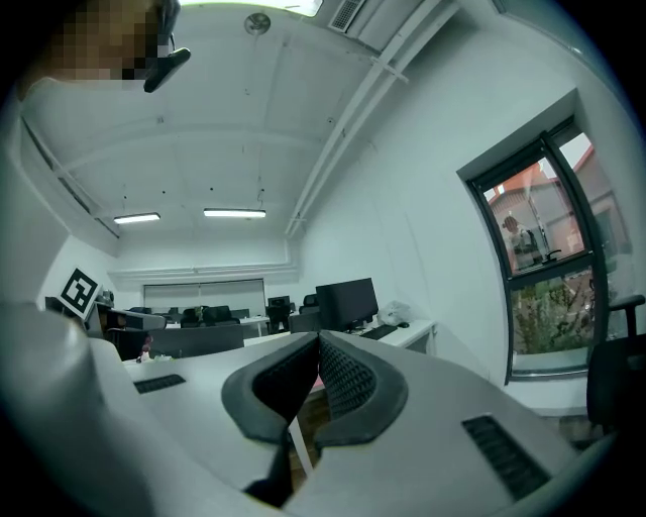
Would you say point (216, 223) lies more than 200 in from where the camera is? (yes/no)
no
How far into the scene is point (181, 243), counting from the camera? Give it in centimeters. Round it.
314 cm
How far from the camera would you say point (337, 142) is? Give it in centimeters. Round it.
182 cm
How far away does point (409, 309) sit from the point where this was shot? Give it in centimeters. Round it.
124 cm
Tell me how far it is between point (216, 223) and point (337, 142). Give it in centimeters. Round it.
351 cm
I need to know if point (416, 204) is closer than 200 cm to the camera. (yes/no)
yes
